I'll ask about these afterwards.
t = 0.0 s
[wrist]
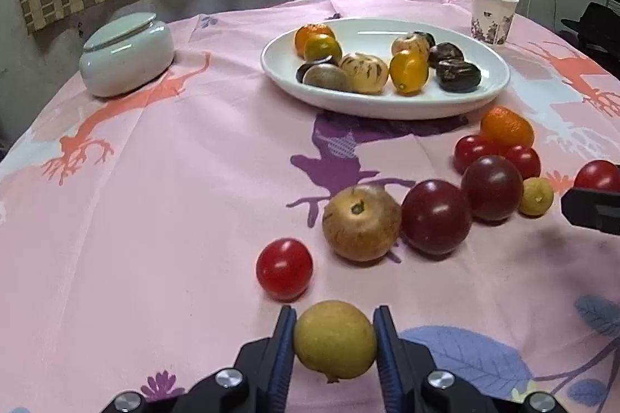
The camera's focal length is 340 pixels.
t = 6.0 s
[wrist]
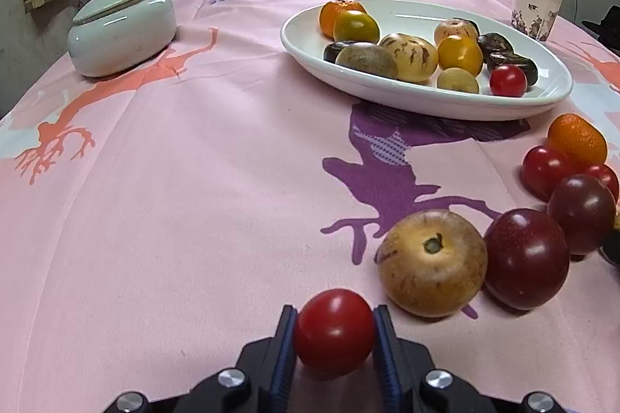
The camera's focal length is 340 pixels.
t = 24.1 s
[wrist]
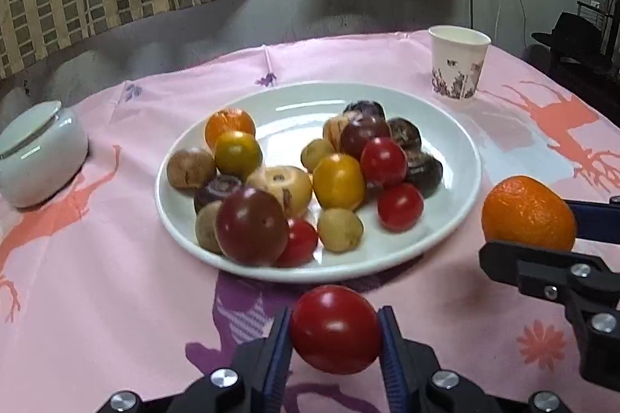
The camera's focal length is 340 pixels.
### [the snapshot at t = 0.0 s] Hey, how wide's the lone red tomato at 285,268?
3.0 cm or so.

